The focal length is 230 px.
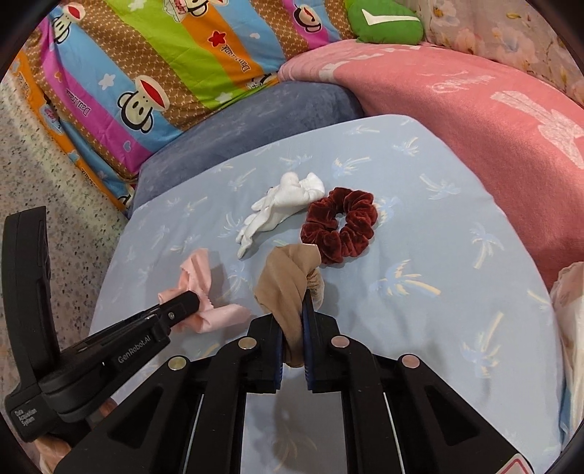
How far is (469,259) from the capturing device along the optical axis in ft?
0.512

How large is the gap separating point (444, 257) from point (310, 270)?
0.129 meters

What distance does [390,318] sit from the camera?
158 millimetres

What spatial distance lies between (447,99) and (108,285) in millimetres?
720

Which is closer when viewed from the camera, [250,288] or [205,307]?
[205,307]

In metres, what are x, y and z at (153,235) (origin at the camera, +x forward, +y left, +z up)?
(0.359, 0.256, 0.018)

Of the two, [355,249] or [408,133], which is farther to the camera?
[408,133]

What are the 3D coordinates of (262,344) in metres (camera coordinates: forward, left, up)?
(0.082, 0.012, -0.039)

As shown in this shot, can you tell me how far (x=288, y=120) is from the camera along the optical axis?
52.7 cm

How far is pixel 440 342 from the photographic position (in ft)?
0.432

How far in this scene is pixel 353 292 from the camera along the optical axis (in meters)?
0.181

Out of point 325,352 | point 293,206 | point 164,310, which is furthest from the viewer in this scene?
point 293,206

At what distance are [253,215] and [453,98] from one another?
0.384 meters

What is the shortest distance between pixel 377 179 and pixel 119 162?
89.1cm

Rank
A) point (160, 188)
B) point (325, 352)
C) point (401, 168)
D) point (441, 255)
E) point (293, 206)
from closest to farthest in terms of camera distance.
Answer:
1. point (325, 352)
2. point (441, 255)
3. point (293, 206)
4. point (401, 168)
5. point (160, 188)

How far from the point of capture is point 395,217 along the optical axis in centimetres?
21.0

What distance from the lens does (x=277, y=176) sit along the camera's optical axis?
31.0 centimetres

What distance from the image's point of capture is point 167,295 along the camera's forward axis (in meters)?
0.184

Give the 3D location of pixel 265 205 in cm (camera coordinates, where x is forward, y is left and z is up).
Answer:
(22.9, 2.9, 4.1)

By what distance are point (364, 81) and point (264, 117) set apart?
28.1cm

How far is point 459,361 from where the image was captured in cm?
11.7

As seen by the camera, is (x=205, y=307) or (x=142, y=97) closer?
(x=205, y=307)

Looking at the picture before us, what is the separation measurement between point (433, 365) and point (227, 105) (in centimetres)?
96.8
